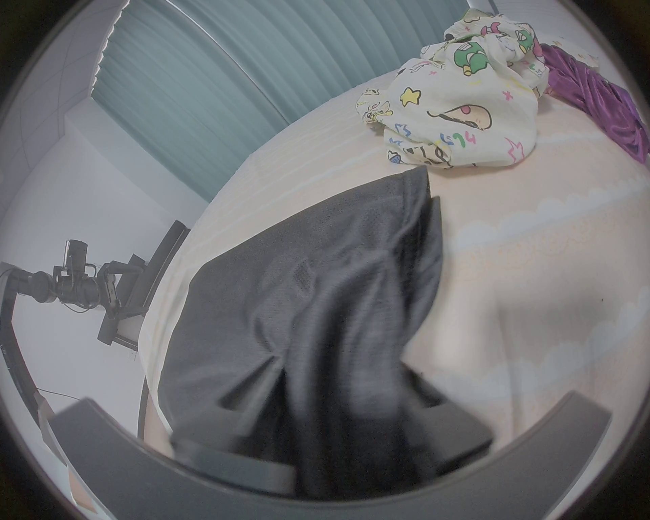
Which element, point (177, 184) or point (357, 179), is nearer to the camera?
point (357, 179)

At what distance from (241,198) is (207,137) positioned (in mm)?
1690

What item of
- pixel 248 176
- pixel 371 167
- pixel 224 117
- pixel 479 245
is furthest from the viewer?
pixel 224 117

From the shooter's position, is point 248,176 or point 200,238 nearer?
point 200,238

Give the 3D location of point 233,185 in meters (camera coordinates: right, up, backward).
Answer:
(-0.389, 0.320, -0.664)

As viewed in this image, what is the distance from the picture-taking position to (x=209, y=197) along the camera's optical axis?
2046 mm

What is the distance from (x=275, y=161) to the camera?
441mm

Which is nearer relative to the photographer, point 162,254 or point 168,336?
point 168,336

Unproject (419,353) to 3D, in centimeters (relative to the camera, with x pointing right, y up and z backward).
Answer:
(4.4, -4.3, -6.9)

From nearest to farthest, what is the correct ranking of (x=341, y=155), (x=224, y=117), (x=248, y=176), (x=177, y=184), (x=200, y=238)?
(x=341, y=155)
(x=200, y=238)
(x=248, y=176)
(x=224, y=117)
(x=177, y=184)

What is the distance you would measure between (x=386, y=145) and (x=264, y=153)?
2.401 ft

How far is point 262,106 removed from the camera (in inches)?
43.65

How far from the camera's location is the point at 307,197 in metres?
0.210

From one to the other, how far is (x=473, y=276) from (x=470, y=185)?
70 mm

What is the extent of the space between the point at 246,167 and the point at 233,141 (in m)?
1.010

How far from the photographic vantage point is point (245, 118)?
119.1cm

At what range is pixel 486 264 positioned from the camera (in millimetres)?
70

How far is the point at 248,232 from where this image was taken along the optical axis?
0.857 ft

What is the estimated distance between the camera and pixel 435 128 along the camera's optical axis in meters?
0.095

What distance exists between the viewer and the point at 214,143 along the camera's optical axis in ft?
4.552

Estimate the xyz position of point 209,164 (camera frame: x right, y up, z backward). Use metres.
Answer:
(-1.298, 1.085, -1.597)

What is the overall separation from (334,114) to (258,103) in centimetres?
119.7

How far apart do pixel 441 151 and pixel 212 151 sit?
7.062ft
